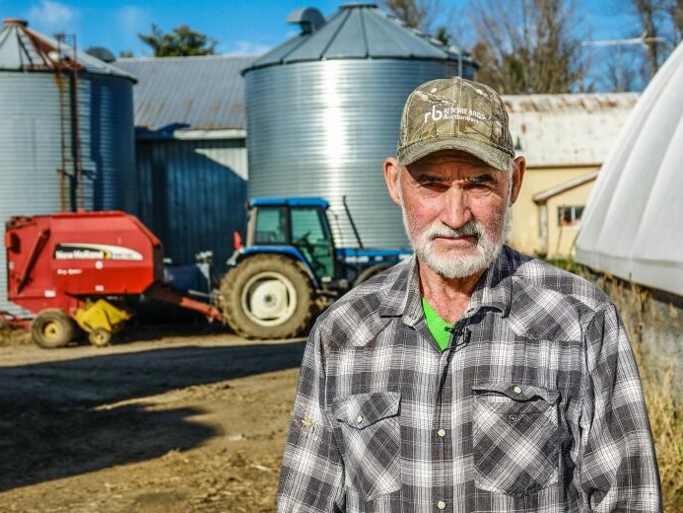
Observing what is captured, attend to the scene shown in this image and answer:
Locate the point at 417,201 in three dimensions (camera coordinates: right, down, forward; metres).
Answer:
(0.18, -0.13, 2.62)

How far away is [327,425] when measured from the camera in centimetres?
262

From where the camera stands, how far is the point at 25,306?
18.1m

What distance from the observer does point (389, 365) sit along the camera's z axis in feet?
8.42

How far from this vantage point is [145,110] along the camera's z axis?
27.1 m

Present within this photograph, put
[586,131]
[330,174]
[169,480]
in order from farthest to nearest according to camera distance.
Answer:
[586,131]
[330,174]
[169,480]

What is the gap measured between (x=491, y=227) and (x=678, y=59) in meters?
8.69

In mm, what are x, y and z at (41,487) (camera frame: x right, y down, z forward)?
(-2100, 1620, 7826)

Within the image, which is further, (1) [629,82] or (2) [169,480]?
(1) [629,82]

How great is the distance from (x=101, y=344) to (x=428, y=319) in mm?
15473

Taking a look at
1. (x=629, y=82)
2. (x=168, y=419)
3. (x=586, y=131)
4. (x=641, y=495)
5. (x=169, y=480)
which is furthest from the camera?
(x=629, y=82)

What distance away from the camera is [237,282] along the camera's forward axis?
17443mm

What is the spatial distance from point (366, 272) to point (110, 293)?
4135 mm

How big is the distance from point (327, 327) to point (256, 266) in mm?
14823

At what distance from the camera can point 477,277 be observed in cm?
261

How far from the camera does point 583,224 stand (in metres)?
11.9

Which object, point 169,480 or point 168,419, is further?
point 168,419

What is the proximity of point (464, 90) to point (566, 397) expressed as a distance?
28.3 inches

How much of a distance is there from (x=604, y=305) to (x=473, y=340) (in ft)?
0.99

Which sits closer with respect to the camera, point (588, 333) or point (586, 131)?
point (588, 333)

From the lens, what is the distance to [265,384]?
1261 centimetres

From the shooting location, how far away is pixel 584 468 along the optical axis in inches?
95.6

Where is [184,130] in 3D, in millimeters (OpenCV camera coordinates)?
(-3469, -2783, 24684)
